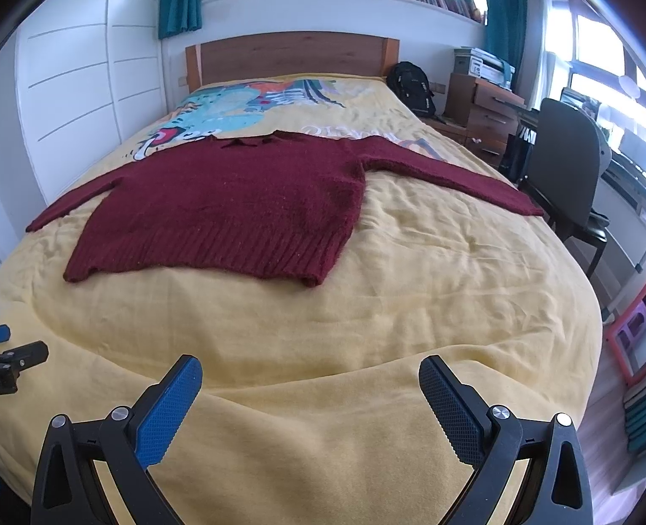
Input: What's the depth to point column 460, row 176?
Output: Point column 460, row 176 has a depth from the camera of 18.5 inches.
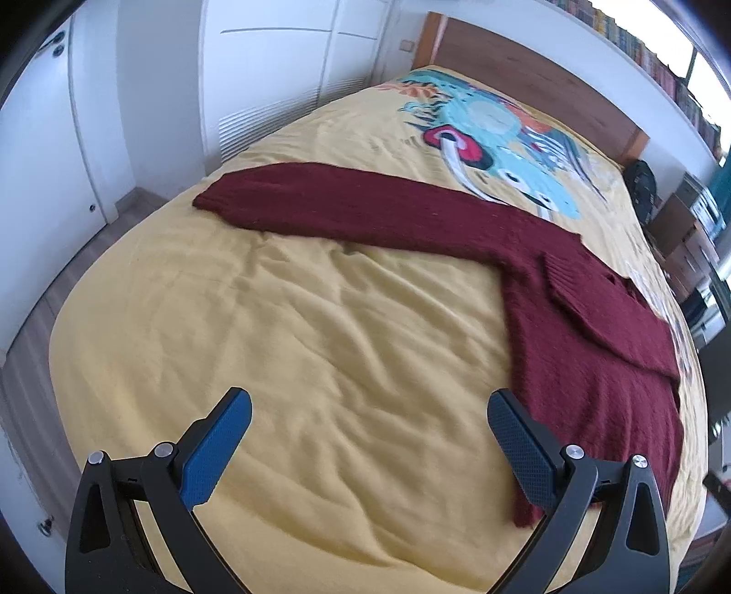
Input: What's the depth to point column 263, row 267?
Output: Point column 263, row 267 has a depth from the camera of 10.3 inches.
